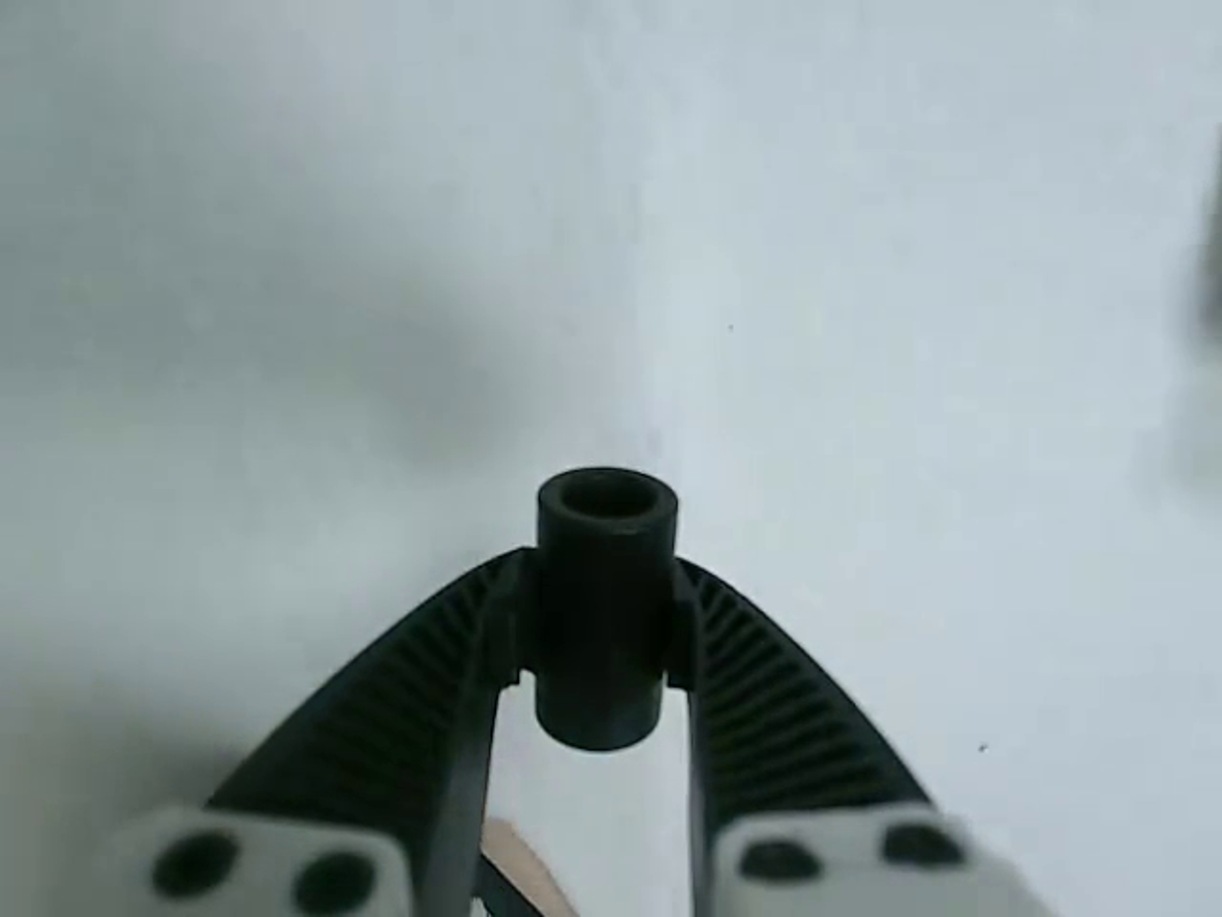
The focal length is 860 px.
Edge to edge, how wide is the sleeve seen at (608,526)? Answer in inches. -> 0.8 in.
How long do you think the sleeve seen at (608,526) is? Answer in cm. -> 4.3 cm.
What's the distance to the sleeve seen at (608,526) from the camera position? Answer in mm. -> 119 mm.
